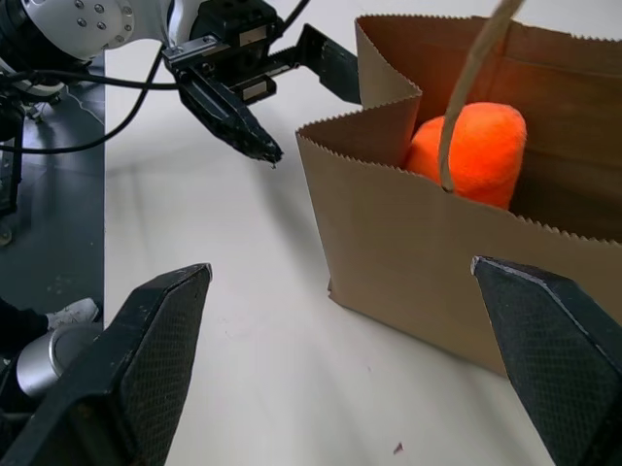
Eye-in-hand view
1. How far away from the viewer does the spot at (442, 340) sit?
227 mm.
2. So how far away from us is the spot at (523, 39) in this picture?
192 mm.
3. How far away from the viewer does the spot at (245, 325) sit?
264 mm.
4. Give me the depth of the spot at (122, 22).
254 mm.
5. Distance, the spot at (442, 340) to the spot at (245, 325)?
128 mm.
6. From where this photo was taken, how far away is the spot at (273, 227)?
309 mm.
